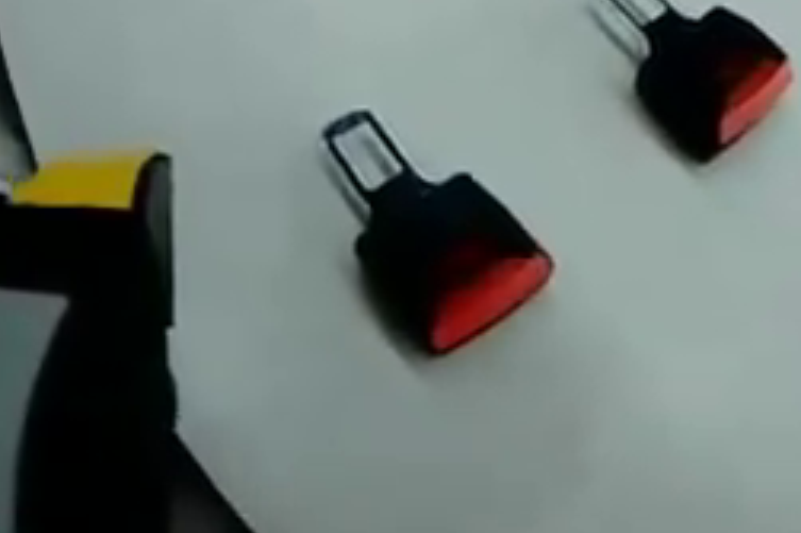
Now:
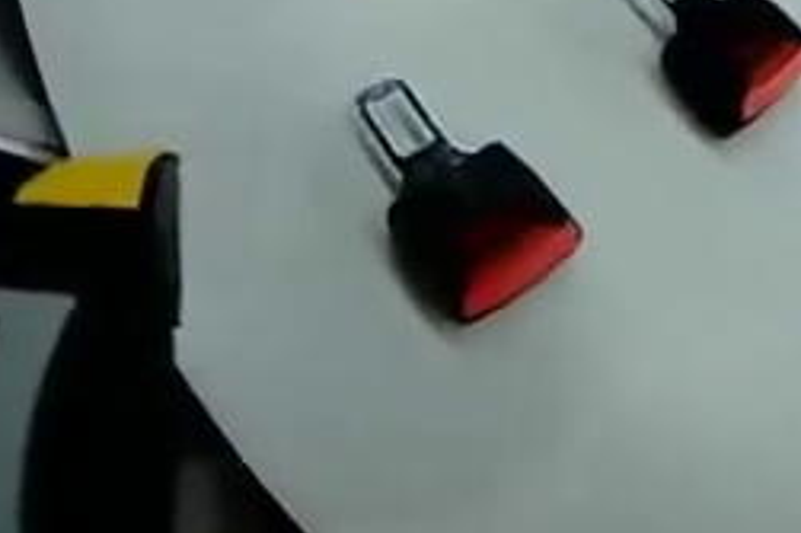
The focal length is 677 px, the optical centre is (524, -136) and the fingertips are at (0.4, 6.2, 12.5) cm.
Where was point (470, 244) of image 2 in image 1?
[439, 276]
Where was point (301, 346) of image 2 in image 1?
[275, 377]
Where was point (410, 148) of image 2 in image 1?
[377, 180]
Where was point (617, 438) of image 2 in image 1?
[604, 462]
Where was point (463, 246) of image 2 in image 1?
[432, 278]
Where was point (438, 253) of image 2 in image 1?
[407, 285]
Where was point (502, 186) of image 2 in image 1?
[469, 217]
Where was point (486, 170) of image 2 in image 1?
[453, 201]
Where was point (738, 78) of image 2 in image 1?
[716, 99]
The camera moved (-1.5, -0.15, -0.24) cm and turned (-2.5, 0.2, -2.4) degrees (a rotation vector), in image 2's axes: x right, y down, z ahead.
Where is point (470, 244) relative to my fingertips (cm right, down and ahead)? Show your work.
Same point in image 1: (439, 276)
Lens distortion: too large to triangulate
Depth by eye ≈ 17.8 cm
Right of the camera ≈ -1.6 cm
Down from the camera ≈ 11.3 cm
From the fingertips = (right, down, depth) − fingertips = (-1.6, 11.3, 17.8) − (0.4, 6.2, 12.5) = (-2.0, 5.1, 5.3) cm
Is that point where the fingertips would close? no
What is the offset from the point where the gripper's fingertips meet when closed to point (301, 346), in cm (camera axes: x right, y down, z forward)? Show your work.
Same point in image 1: (275, 377)
Lens distortion: too large to triangulate
Depth by eye ≈ 16.7 cm
Right of the camera ≈ -7.1 cm
Down from the camera ≈ 15.4 cm
From the fingertips = (right, down, depth) − fingertips = (-7.1, 15.4, 16.7) − (0.4, 6.2, 12.5) = (-7.5, 9.2, 4.2) cm
Is that point where the fingertips would close? no
